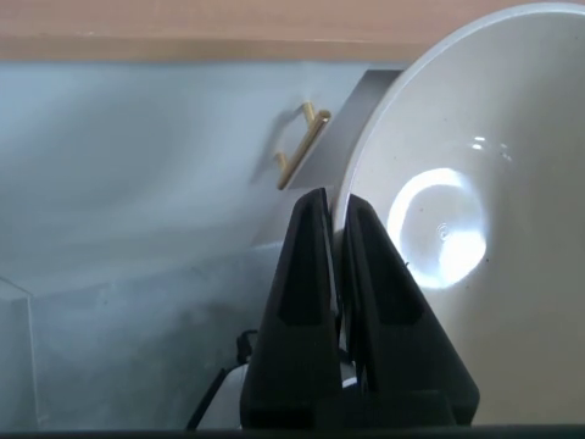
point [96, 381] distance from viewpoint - 0.793 m.
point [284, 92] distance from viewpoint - 0.326 m.
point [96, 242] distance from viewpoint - 0.536 m.
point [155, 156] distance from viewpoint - 0.366 m.
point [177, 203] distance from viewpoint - 0.489 m.
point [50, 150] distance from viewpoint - 0.314 m.
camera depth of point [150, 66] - 0.257 m.
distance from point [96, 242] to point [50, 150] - 0.248 m.
